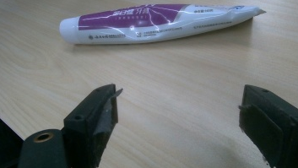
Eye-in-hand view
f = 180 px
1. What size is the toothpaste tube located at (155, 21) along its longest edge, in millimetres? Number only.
196
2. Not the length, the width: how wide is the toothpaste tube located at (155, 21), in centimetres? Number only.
3.4
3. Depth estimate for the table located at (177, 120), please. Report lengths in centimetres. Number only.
14.6
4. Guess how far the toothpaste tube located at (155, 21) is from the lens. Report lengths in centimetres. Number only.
17.8
